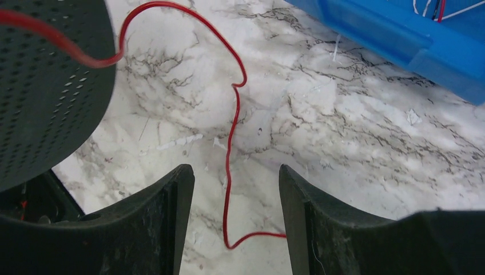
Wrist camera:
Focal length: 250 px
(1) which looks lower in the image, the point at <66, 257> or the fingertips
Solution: the point at <66, 257>
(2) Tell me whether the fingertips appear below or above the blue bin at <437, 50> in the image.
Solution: below
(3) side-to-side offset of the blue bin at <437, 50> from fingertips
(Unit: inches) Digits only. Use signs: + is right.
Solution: 4.1
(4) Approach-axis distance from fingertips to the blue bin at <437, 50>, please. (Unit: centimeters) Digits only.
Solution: 3.3
